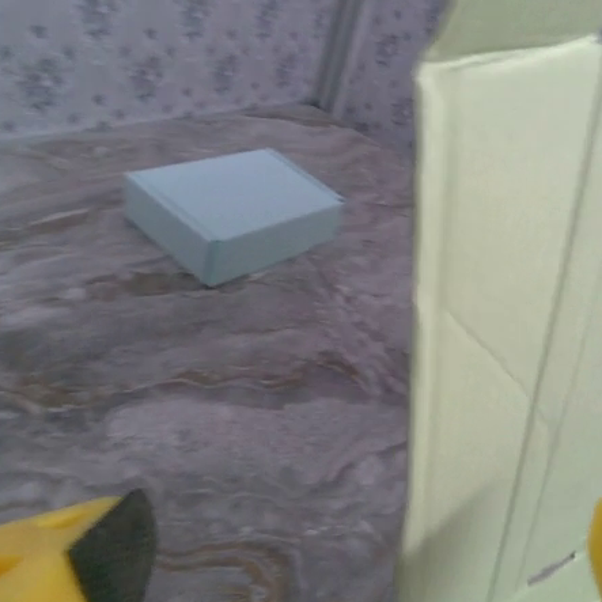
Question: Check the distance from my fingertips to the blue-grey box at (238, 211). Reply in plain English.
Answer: Measured at the fingertips, my distance to the blue-grey box at (238, 211) is 35.6 centimeters.

